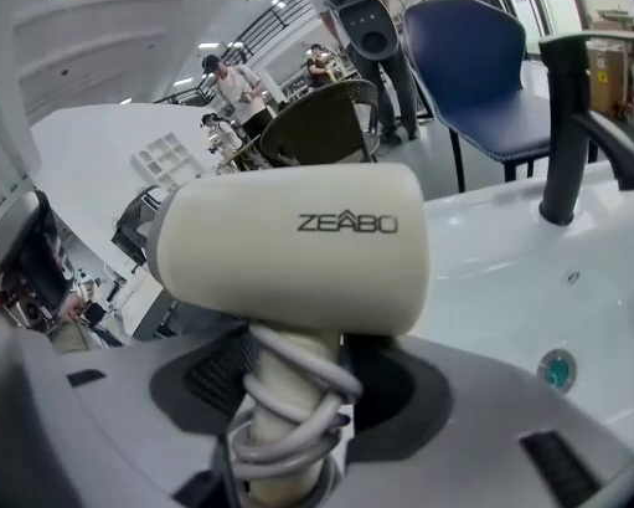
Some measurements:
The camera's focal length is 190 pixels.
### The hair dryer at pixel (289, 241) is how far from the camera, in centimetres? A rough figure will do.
6 centimetres

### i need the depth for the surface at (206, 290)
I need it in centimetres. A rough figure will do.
7 centimetres

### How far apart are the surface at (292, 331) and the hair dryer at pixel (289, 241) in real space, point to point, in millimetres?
41 millimetres

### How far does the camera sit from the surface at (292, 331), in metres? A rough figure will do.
0.08 metres

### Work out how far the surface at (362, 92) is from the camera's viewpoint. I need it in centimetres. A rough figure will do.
48 centimetres

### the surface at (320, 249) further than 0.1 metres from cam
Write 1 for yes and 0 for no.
0

